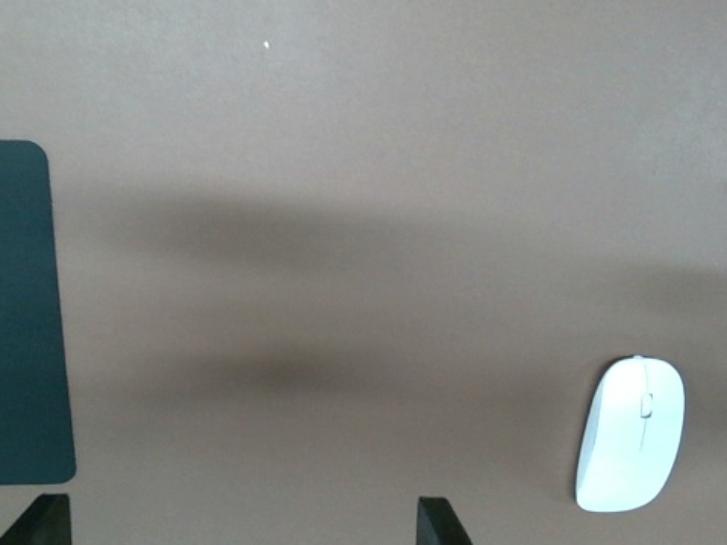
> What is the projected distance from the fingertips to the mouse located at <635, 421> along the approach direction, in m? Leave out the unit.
0.196
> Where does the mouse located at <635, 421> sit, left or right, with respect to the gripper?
right
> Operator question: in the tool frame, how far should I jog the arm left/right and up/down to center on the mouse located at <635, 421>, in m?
right: 0.230, then down: 0.038
